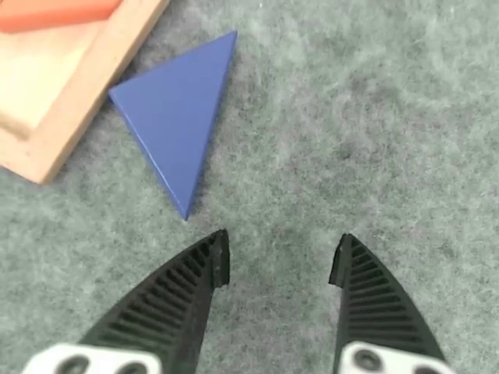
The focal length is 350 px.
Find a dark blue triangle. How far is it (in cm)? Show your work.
Location: (168, 104)
Edge pixels: (111, 99), (212, 126)
Apparent span = sqrt((212 - 111)^2 + (126 - 99)^2) = 105 px
Actual span: about 3.2 cm
Distance from the camera = focal length * actual span / apparent span = 350 * 3.2 / 105 = 10.7 cm
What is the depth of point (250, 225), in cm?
13.1
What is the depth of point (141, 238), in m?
0.123
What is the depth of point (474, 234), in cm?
15.2
